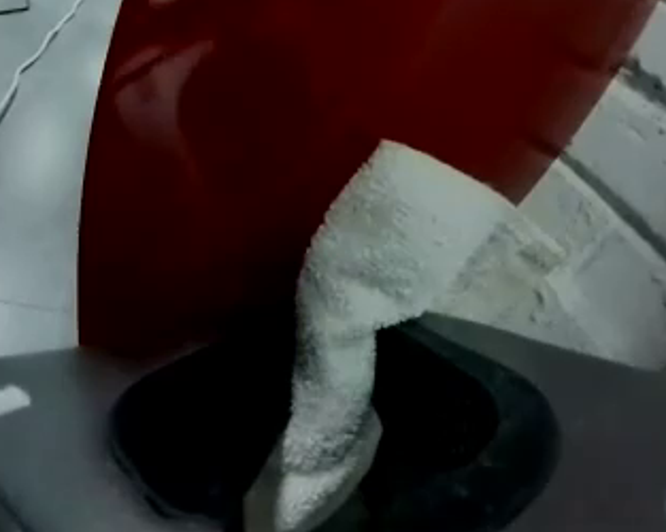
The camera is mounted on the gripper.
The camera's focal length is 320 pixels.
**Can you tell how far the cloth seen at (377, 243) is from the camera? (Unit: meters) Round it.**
~0.09 meters.

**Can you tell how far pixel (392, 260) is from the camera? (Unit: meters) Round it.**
~0.09 meters.

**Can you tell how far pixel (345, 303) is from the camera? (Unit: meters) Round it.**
~0.10 meters.

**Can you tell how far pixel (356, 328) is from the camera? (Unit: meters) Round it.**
~0.10 meters.

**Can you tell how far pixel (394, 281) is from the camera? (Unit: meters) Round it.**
~0.10 meters.

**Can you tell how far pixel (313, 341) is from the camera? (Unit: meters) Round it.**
~0.10 meters.

